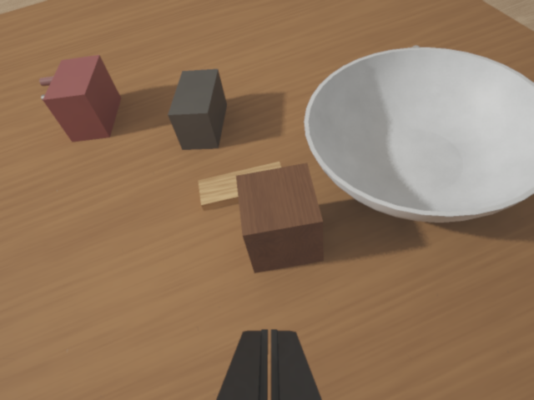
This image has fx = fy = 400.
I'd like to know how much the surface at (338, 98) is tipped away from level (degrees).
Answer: 59 deg
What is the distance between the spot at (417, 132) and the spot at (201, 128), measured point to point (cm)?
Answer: 18.3 cm
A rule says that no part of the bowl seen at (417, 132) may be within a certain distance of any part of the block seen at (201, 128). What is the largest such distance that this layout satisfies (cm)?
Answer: 8.2 cm
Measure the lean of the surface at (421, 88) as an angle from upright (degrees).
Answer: 42 deg
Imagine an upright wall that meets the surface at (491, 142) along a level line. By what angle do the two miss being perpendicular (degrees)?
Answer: 36 deg
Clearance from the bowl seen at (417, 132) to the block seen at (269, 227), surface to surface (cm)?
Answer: 0.7 cm
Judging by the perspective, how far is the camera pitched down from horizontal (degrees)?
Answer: 52 deg
